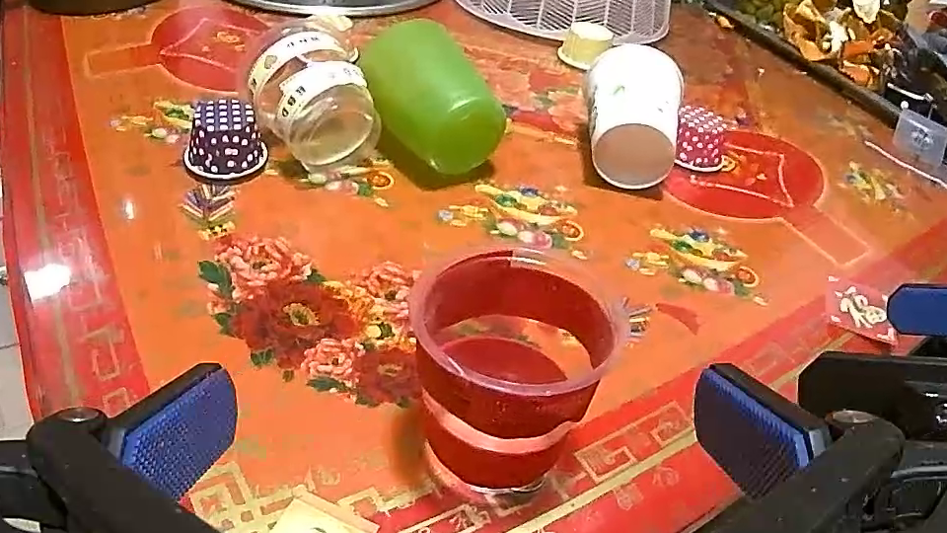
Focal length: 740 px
Operator: Suppose two grippers wait at opposite side edges of the image. Which one, left or right, has the shorter reach to the white paper cup at pixel <632, 115>?
[A] left
[B] right
Robot: B
Operator: After swapping the positions of the white paper cup at pixel <632, 115> and the green cup at pixel <432, 98> in an editor, which side of the green cup at pixel <432, 98> is the white paper cup at pixel <632, 115> on, left or right?
[A] left
[B] right
Robot: A
